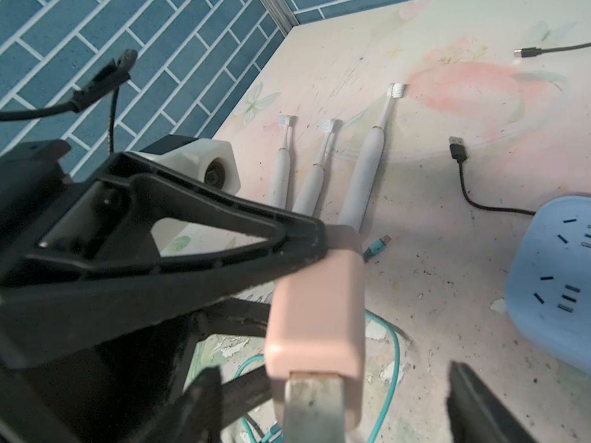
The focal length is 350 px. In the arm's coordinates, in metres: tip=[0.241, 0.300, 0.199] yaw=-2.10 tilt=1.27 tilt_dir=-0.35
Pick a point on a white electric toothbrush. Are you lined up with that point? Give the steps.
White electric toothbrush: at (370, 153)
Going straight down, the gripper lands at: (328, 379)
Offset right in the image ≈ -0.042 m (measured parallel to the ground, though from here the point appears right of the landing spot)
Offset up in the image ≈ 0.271 m
Image right, in the arm's axes = (cos(yaw), sin(yaw)) = (cos(-2.10), sin(-2.10)) = (-0.505, -0.863)
Image up, in the arm's axes = (-sin(yaw), cos(yaw)) = (0.863, -0.505)
Move = offset right * image right + offset up * image up = -0.042 * (-0.505, -0.863) + 0.271 * (0.863, -0.505) = (0.255, -0.101) m
Target = tip + move = (0.241, 0.300) + (0.255, -0.101) = (0.496, 0.199) m
Distance to move = sqrt(0.255^2 + (-0.101)^2) = 0.274 m
Lined up (within 0.02 m)? 0.274 >= 0.02, so no
